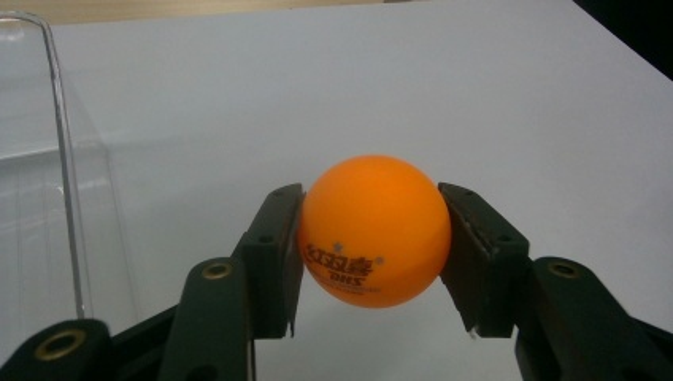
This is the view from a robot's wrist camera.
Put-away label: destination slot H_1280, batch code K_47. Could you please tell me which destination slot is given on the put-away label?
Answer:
The destination slot is H_1280.
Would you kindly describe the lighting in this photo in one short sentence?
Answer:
The lighting is rather dim and soft.
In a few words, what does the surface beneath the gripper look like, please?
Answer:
A plain, smooth white surface
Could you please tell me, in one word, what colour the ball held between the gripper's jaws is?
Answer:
Orange
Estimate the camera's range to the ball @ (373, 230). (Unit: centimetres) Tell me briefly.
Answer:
Estimated at 6.9 centimeters.
